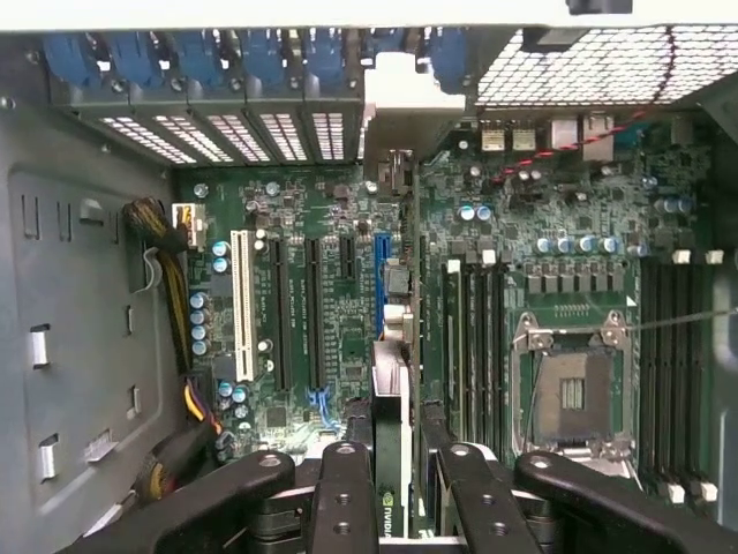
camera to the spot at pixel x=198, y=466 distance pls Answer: 24.3 centimeters
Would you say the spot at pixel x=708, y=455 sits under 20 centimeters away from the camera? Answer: No
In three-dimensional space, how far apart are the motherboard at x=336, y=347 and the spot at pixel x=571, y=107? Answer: 18.4 centimeters
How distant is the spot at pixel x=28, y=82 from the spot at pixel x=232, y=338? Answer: 16.0 centimeters
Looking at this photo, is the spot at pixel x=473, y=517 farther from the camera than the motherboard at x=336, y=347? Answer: No
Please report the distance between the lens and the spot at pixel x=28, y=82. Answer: 14.6 centimeters
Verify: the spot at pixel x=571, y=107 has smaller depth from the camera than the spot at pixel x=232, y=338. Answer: Yes
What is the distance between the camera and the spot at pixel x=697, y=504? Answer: 27.4 centimeters
